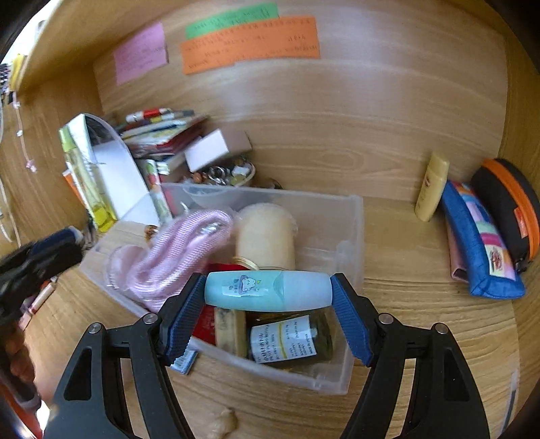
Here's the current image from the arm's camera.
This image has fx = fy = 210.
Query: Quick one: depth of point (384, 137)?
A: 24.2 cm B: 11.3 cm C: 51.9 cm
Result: A
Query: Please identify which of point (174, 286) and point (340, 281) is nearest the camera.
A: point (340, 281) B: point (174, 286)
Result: A
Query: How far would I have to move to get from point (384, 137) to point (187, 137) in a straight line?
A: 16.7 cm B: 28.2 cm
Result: B
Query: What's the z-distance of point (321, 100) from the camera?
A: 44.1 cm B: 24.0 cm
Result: B
